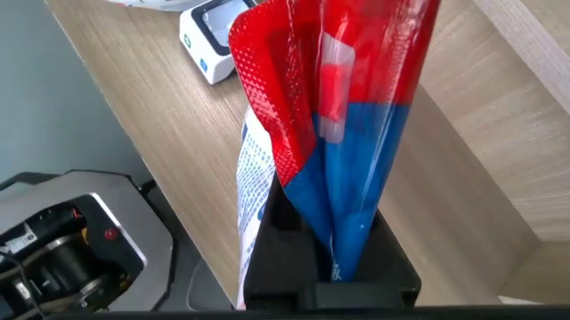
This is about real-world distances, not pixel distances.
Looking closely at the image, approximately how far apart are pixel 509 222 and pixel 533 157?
0.469 ft

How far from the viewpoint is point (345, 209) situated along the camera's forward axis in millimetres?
68

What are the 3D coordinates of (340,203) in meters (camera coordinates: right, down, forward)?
(0.013, 0.010, 0.068)

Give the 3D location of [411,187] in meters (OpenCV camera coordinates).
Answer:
(0.212, 0.046, 0.488)

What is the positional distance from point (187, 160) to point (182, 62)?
0.510 feet

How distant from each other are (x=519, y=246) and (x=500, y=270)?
0.062 metres

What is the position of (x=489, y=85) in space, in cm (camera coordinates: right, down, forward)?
(31.0, -11.2, 43.9)

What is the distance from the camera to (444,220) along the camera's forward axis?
48.7 centimetres

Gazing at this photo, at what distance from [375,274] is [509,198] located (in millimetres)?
565

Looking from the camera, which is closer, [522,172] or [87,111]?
[522,172]

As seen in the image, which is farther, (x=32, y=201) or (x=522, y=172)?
(x=32, y=201)

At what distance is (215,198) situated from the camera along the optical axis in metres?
0.395

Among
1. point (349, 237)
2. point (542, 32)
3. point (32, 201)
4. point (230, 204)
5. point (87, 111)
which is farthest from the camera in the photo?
point (87, 111)

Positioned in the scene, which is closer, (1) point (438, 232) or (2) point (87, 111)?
(1) point (438, 232)

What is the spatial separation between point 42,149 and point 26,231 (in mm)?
346

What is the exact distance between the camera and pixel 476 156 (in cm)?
51.3

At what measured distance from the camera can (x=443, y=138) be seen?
1.770 ft

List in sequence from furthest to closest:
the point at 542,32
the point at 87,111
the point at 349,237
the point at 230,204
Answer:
1. the point at 87,111
2. the point at 230,204
3. the point at 542,32
4. the point at 349,237

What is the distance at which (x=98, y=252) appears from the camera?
31.56 inches

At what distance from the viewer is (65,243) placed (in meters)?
0.783

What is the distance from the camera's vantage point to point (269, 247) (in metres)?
0.075

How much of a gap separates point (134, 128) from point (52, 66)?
3.239 ft

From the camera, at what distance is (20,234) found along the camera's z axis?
0.749 metres
